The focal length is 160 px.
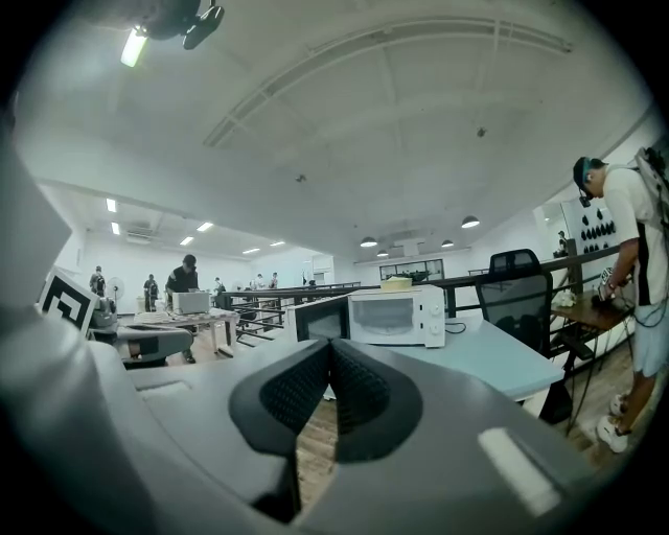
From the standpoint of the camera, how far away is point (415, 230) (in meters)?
5.431

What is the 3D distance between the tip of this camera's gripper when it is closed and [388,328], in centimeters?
79.4

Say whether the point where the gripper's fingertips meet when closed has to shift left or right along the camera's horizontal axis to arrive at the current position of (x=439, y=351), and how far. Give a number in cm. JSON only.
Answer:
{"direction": "right", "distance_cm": 42.8}

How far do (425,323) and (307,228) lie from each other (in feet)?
12.822

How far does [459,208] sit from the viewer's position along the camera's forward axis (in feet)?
13.076

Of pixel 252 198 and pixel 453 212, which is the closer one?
pixel 252 198

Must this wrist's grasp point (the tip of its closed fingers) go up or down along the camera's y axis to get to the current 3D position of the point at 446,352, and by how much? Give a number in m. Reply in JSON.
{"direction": "down", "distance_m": 0.280}

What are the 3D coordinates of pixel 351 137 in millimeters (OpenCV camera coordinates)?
(344, -2240, 2323)

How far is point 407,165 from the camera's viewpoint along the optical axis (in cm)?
286.1

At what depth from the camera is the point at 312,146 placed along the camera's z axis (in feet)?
8.128

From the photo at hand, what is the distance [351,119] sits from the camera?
1989mm

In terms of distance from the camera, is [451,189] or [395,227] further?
[395,227]

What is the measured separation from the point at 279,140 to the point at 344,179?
63.75 inches

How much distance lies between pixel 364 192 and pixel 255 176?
8.391ft

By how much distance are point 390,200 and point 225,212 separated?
393.3 cm

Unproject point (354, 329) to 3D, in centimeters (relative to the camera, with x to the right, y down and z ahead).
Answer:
(11.4, 32.4, 75.7)

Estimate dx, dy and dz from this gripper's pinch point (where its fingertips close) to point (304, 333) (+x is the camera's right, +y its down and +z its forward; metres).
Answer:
(-0.079, 0.162, 0.361)

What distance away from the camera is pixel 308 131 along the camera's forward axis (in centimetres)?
216.6

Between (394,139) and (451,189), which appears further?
(451,189)

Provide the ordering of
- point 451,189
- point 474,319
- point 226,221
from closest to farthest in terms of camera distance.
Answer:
1. point 474,319
2. point 226,221
3. point 451,189

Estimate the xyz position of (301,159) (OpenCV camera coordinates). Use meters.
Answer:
(-0.597, -2.075, 2.740)

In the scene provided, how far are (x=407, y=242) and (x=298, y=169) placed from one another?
455.0cm

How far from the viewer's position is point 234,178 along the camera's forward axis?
7.876 feet

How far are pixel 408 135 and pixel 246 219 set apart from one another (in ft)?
11.213

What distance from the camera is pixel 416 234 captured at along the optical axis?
5.505 m

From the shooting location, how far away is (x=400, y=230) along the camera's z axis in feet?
18.169

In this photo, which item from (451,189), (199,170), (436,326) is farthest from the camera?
(451,189)
